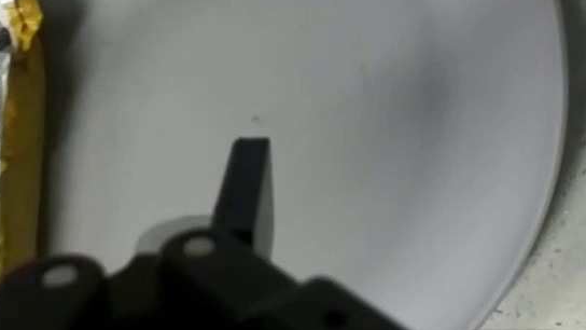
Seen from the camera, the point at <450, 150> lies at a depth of 0.238 m.
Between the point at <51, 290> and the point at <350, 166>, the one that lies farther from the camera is the point at <350, 166>.
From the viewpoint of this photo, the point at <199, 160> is 0.252 m away.
